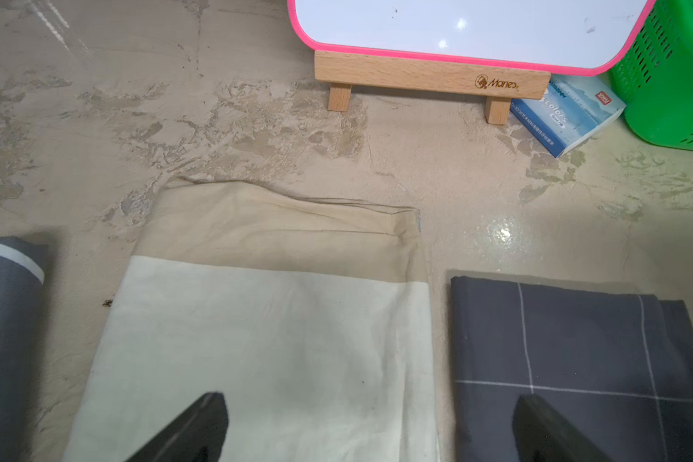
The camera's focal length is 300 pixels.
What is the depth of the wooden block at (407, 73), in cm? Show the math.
Actual size ≈ 18.8 cm
Opposite edges: (314, 65), (546, 86)
Size in the image = √((546 - 314)² + (86 - 65)²) = 233 px
Distance = focal length · actual size / size in the image = 300 · 18.8 / 233 = 24.2 cm
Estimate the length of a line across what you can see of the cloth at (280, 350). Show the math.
Actual size ≈ 20.7 cm
Opposite edges: (99, 344), (432, 356)
Size in the image = √((432 - 99)² + (356 - 344)²) = 333 px
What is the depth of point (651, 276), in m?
0.251
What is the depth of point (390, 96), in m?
0.301
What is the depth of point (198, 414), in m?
0.080
